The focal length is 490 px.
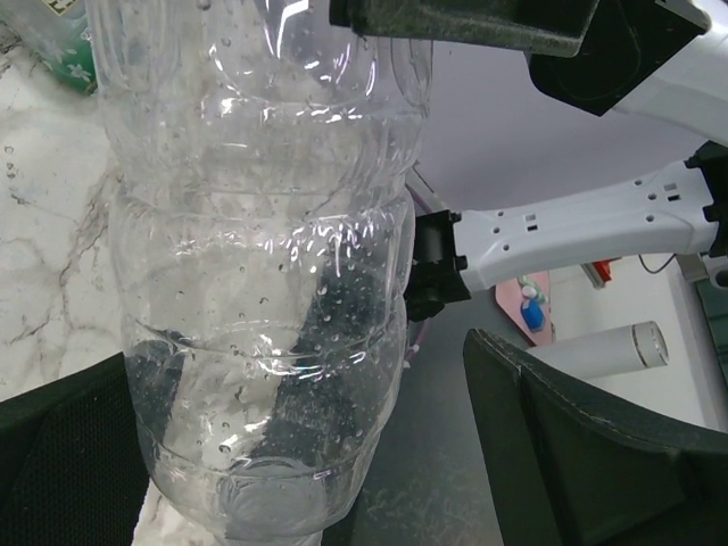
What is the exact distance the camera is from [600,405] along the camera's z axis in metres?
0.089

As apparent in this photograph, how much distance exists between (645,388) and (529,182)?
6.110ft

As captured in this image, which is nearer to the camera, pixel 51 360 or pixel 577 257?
pixel 51 360

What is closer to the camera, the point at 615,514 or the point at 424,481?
the point at 615,514

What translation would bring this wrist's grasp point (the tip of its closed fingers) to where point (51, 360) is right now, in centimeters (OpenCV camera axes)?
(-18.5, 3.5, 15.4)

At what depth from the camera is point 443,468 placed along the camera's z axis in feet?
1.928

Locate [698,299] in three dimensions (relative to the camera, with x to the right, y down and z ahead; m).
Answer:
(1.600, 0.128, 2.395)

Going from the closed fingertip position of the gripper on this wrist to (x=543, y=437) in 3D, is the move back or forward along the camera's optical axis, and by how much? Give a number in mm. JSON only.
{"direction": "back", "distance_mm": 52}

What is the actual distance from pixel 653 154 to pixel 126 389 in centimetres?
75.4

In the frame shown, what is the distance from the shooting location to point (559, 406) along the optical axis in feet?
0.296

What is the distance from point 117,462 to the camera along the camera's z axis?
103mm

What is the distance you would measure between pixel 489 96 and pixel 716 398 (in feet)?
6.882

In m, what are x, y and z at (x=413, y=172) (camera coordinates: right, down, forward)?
(0.076, -0.156, 0.771)

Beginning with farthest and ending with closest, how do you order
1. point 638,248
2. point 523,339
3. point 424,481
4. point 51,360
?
1. point 523,339
2. point 424,481
3. point 638,248
4. point 51,360

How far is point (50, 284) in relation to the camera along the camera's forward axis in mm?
315

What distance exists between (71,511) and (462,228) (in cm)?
40.3

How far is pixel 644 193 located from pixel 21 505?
1.424 feet

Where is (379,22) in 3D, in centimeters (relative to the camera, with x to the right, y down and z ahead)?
(0.2, -3.6, 7.1)

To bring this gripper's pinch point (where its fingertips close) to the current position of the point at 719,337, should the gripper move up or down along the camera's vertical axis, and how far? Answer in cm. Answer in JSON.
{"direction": "down", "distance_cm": 26.6}

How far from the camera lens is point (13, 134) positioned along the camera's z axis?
0.326 metres

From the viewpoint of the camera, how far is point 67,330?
12.40 inches

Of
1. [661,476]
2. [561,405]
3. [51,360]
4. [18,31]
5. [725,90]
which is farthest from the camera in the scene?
[18,31]

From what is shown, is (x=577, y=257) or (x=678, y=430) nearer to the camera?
(x=678, y=430)

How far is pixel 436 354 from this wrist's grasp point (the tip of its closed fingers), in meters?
0.524

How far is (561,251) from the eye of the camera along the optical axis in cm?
41.7

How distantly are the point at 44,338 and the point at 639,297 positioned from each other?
2.758 m

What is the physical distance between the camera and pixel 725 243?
0.381 meters
